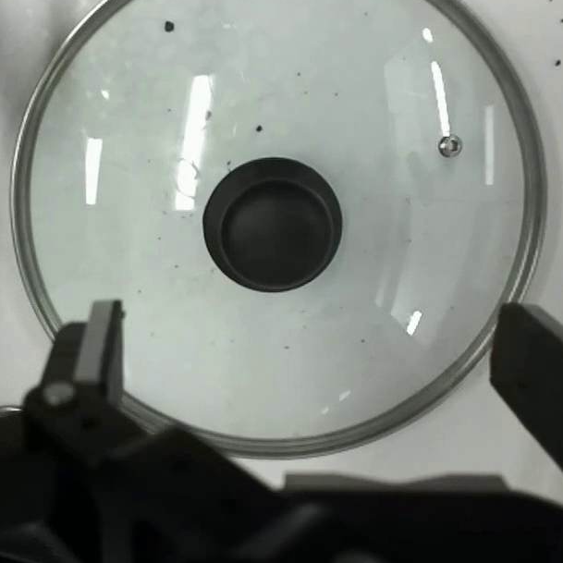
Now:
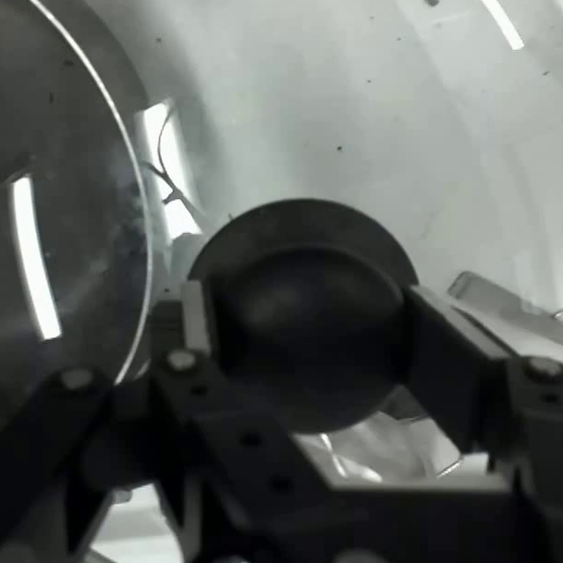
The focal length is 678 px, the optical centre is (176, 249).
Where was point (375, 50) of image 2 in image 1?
[158, 267]
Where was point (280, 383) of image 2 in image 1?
moved
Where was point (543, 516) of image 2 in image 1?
on the gripper
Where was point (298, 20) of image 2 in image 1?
[100, 213]
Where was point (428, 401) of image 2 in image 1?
on the gripper
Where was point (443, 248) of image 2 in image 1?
hidden
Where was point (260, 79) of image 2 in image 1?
[49, 248]
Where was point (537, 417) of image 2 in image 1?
on the gripper
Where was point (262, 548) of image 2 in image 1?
on the gripper
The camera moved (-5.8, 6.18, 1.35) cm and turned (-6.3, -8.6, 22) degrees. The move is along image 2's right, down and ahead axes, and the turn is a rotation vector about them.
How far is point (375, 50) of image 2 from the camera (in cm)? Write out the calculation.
Match in image 1: (158, 267)
Lens distortion: small
With the camera's turn undone = (158, 267) rotated by (6.3, 8.6, -22) degrees = (252, 180)
Disparity in y = 180 - 50 = 130 px
Pixels from centre = 180 - 249 = -69 px
Depth = (focal length × move down - pixels from centre × move ahead) / disparity = (678 × 6.18 - (-69) × 1.35) / 130 = (4190.04 - (-93.15)) / 130 = 4283.19 / 130 = 32.9 cm
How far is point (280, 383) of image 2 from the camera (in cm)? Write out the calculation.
Match in image 1: it moved, so can't triangulate
Depth ≈ 15.3 cm
